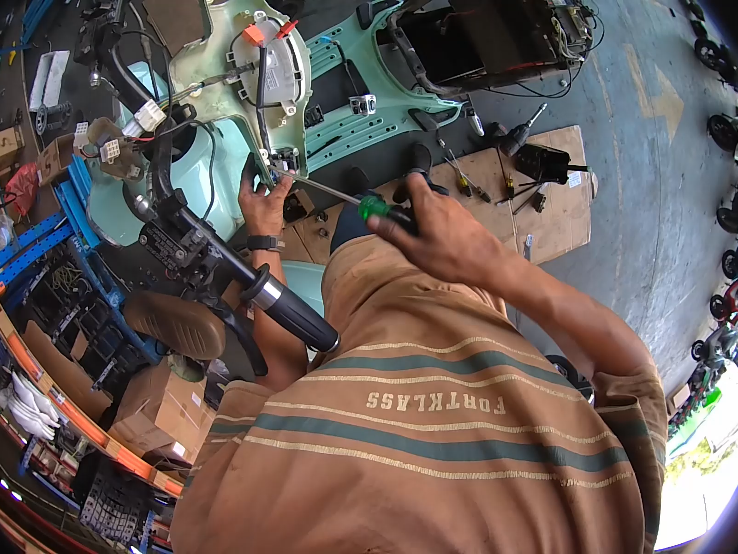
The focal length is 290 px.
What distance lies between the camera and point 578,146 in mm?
1162

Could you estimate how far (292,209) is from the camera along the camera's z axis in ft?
4.165

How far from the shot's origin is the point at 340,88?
0.671 m

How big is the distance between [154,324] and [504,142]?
1779mm

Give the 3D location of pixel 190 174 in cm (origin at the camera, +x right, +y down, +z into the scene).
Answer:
(-24.8, -14.3, 32.2)

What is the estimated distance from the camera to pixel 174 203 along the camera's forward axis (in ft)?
0.674

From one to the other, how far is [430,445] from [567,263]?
1995 mm

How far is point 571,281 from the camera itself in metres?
1.739

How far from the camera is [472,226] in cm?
25.9

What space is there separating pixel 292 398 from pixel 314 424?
4.8cm

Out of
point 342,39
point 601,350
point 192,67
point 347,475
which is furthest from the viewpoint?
point 342,39

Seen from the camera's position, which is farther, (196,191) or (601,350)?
(196,191)

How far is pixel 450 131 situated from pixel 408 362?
1177 mm

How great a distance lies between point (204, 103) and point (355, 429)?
1.405 feet

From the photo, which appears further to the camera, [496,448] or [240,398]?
[240,398]

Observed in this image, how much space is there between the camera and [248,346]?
12.17 inches

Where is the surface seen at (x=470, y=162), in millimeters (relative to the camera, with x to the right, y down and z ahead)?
(484, -534, 1203)

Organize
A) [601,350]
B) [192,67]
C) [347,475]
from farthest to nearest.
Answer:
[192,67] > [601,350] > [347,475]

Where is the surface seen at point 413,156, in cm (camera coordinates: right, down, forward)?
(20.0, -52.3, 115.8)

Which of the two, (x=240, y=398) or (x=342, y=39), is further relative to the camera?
(x=342, y=39)

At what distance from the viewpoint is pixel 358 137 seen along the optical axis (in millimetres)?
818

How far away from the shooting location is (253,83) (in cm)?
32.4

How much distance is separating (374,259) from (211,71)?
39.8 cm
